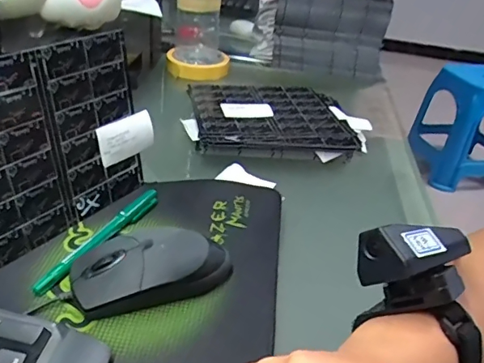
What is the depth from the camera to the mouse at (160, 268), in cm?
33.3
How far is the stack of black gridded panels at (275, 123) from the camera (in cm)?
57.2
